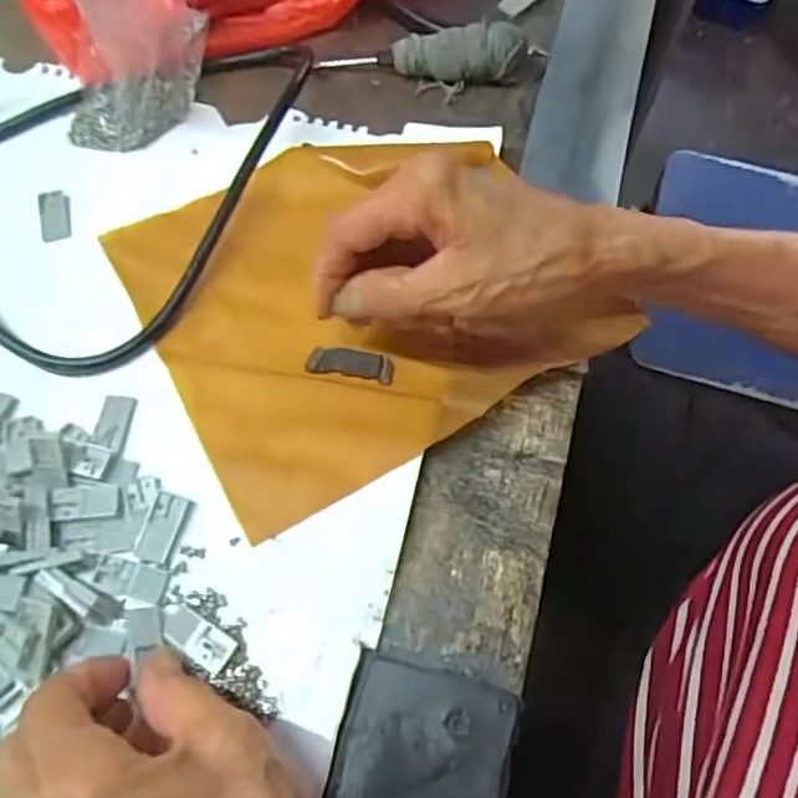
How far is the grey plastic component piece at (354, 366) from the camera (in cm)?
31.9
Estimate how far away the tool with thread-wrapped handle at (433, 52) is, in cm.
39.2
